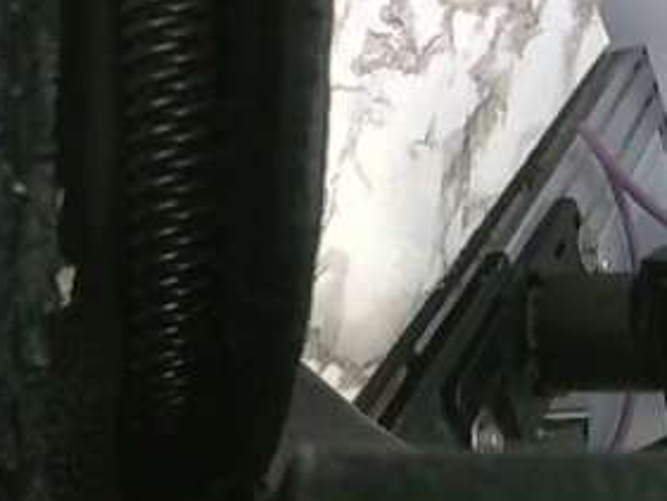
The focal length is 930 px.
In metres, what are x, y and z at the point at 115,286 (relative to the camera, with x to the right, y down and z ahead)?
(-0.018, 0.003, 0.076)

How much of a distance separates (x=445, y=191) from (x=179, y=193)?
1.364ft

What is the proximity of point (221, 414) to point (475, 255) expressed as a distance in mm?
435

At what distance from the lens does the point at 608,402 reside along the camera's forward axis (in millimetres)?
620

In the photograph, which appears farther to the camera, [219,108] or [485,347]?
[485,347]

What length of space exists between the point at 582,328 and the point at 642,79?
1.028 feet

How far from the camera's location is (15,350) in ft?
0.21

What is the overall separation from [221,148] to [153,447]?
26mm

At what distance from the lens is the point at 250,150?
7.3 centimetres

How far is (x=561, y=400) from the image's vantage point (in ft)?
1.84

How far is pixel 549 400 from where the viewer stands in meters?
0.54

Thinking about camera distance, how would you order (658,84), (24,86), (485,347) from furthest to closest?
(658,84) → (485,347) → (24,86)

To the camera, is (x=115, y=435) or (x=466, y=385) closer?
(x=115, y=435)

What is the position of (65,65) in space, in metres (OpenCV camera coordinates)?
(-0.021, -0.014, 0.069)

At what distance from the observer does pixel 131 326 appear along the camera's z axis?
7.6cm

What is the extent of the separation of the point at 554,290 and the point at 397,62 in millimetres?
153

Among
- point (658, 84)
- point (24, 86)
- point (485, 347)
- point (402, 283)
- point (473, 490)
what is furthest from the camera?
point (658, 84)

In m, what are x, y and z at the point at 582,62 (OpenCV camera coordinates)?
(0.169, -0.130, 0.662)

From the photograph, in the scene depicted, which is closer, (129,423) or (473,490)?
(473,490)

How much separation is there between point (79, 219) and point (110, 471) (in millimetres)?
22

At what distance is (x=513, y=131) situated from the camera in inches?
22.02

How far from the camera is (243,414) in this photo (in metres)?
0.08

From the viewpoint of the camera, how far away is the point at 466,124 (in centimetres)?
51.1
